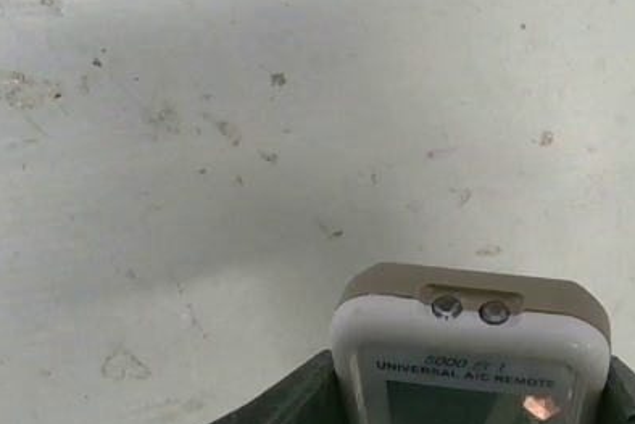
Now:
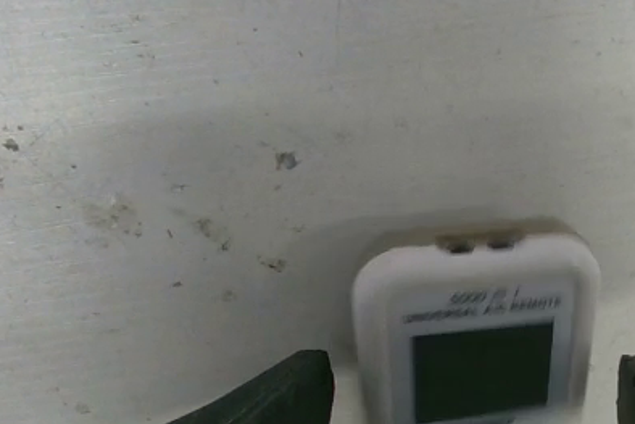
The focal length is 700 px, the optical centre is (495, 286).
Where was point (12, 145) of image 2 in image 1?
[97, 63]
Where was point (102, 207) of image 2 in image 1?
[154, 109]
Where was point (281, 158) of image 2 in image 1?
[274, 77]
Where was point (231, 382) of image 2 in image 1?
[239, 255]
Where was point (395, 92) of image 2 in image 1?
[348, 33]
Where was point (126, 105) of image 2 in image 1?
[174, 36]
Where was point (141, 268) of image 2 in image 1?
[178, 158]
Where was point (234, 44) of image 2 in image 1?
out of view
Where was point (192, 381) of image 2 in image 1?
[211, 252]
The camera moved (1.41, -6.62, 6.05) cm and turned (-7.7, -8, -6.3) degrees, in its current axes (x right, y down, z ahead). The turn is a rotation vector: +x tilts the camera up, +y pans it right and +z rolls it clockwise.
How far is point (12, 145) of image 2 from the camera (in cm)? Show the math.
Same point in image 1: (97, 63)
Lens distortion: too large to triangulate
Estimated depth ≈ 11.8 cm
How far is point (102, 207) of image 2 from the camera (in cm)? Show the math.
Same point in image 1: (154, 109)
Lens distortion: small
Corrected for the turn = (154, 109) rotated by (7.7, 8, 6.3) degrees = (281, -14)
Parallax in y = -14 − 207 = -221 px
Pixels from centre = -14 − 286 = -300 px
Depth = (focal length × move down − pixels from centre × move ahead) / parallax = (700 × (-6.62) − (-300) × 6.05) / (-221) = (-4634 − (-1815)) / (-221) = -2819 / (-221) = 12.8 cm
